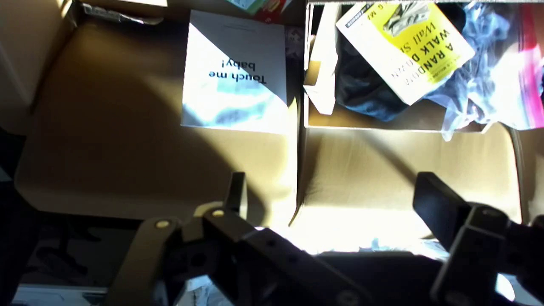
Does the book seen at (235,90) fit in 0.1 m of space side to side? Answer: no
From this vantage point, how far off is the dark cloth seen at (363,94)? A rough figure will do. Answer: 0.66 m
